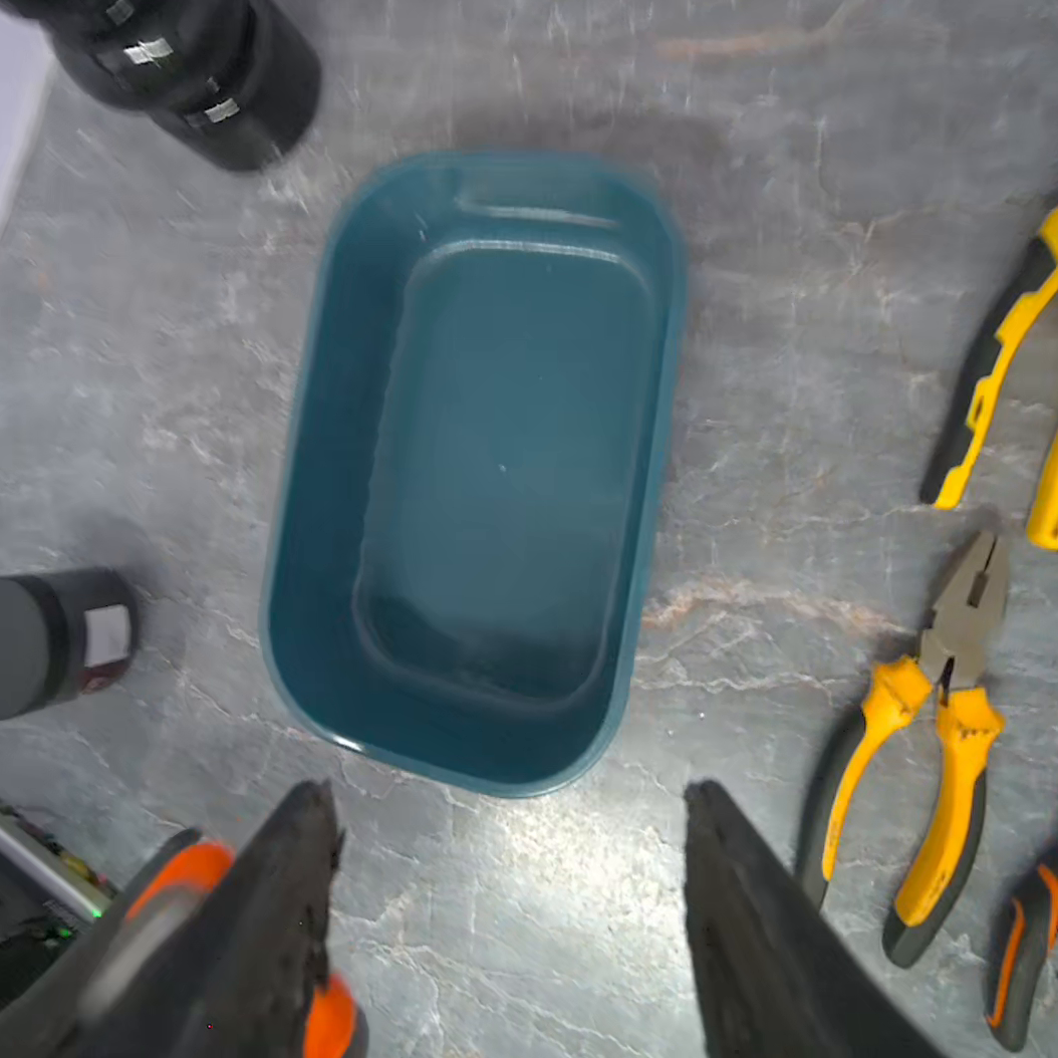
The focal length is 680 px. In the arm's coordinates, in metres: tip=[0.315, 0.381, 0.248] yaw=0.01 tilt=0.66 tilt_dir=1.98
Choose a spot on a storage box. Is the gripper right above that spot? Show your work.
Storage box: at (308, 482)
Spot straight below the gripper: (628, 649)
Offset right in the picture ≈ -0.146 m
Offset up in the picture ≈ 0.061 m
Picture right, in the arm's axes = (cos(yaw), sin(yaw)) = (cos(0.01), sin(0.01)) = (1.000, 0.010)
Picture up, in the arm's axes = (-sin(yaw), cos(yaw)) = (-0.010, 1.000)
Move = offset right * picture right + offset up * picture up = -0.146 * (1.000, 0.010) + 0.061 * (-0.010, 1.000) = (-0.147, 0.060) m
Goal = tip + move = (0.315, 0.381) + (-0.147, 0.060) = (0.168, 0.441) m
Distance to move = sqrt((-0.147)^2 + 0.060^2) = 0.159 m
Lined up (within 0.02 m)? 0.159 >= 0.02, so no
